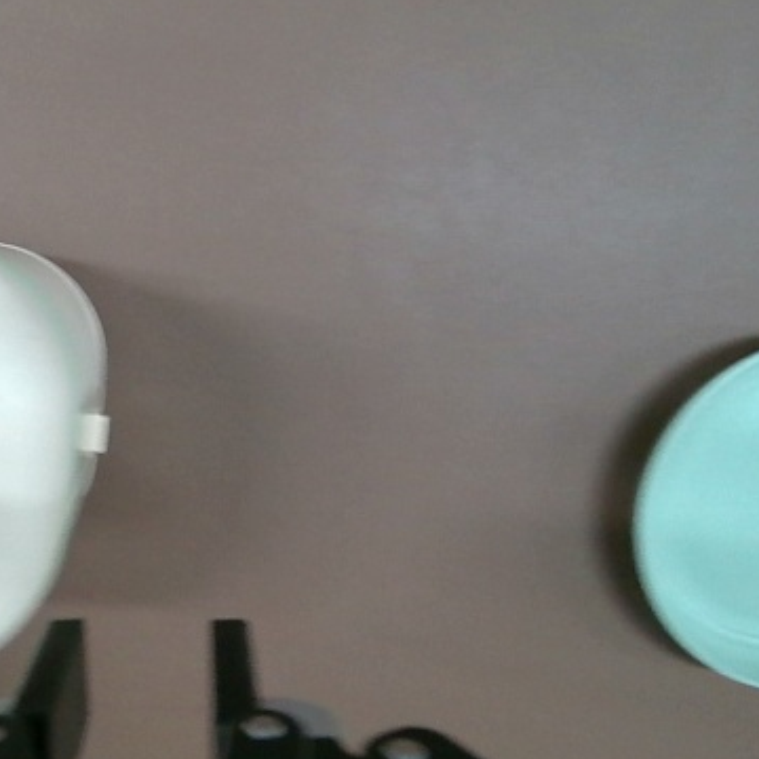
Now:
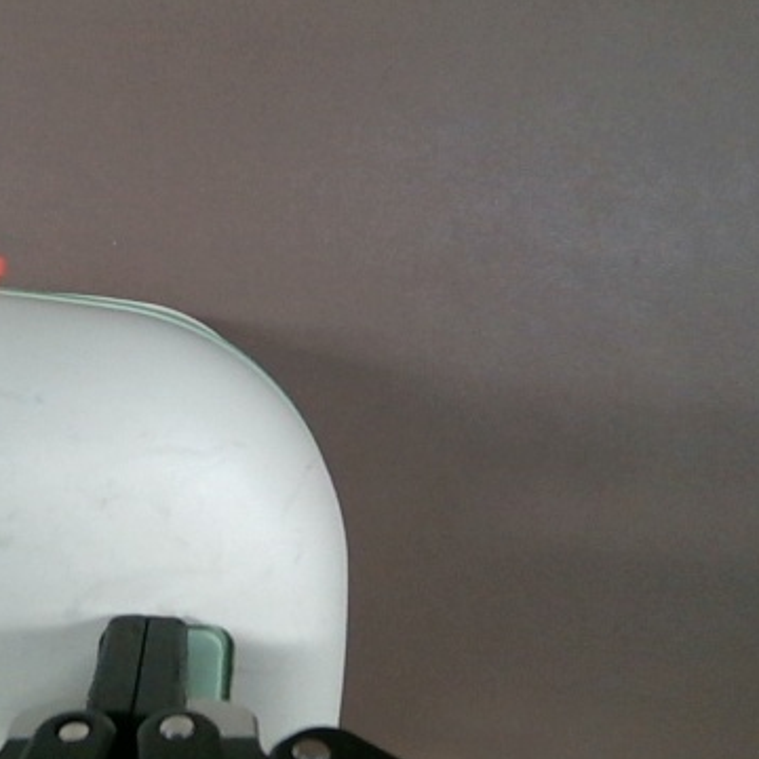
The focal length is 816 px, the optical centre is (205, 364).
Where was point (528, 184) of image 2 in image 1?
[316, 168]
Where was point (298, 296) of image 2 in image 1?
[137, 246]
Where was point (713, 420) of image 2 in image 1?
[456, 358]
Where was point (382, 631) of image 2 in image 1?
[195, 508]
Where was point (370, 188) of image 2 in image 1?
[194, 166]
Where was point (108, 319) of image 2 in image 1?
out of view
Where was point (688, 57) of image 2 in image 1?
[444, 76]
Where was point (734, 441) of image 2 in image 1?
[472, 375]
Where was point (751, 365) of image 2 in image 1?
[486, 317]
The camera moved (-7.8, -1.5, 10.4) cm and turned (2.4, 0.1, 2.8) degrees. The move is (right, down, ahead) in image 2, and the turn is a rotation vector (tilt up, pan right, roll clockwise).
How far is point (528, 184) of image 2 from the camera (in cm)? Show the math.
Match in image 1: (316, 168)
Lens distortion: small
Without the rotation = (316, 168) rotated by (-2.4, -0.1, -2.8) degrees = (305, 199)
Parallax in x = 305 - 528 = -223 px
Pixels from centre = 305 - 205 = 100 px
Depth = (focal length · move right - pixels from centre · move ahead) / parallax = (816 · (-7.8) - 100 · 10.4) / (-223) = (-6364.8 - 1040) / (-223) = -7404.8 / (-223) = 33.2 cm
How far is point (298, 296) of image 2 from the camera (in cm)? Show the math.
Match in image 1: (137, 246)
Lens distortion: small
Without the rotation = (137, 246) rotated by (-2.4, -0.1, -2.8) degrees = (131, 284)
Parallax in x = 131 - 298 = -167 px
Pixels from centre = 131 - 205 = -74 px
Depth = (focal length · move right - pixels from centre · move ahead) / parallax = (816 · (-7.8) - (-74) · 10.4) / (-167) = (-6364.8 - (-769.6)) / (-167) = -5595.2 / (-167) = 33.5 cm
